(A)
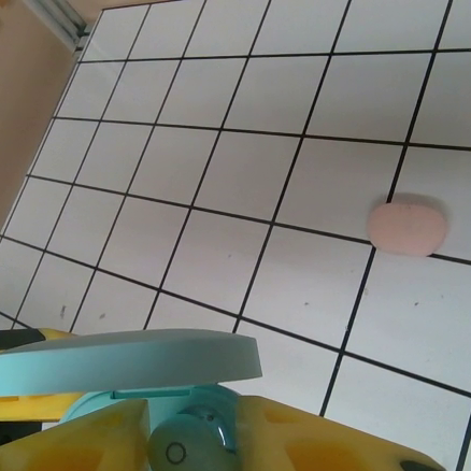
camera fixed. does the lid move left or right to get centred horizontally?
right
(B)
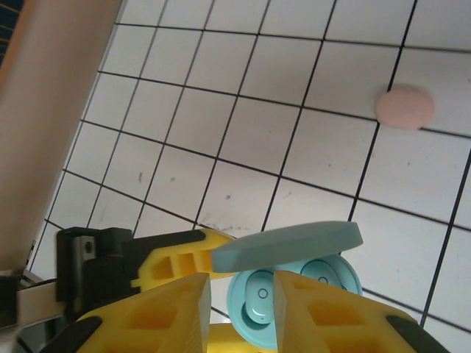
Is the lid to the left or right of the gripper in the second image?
right
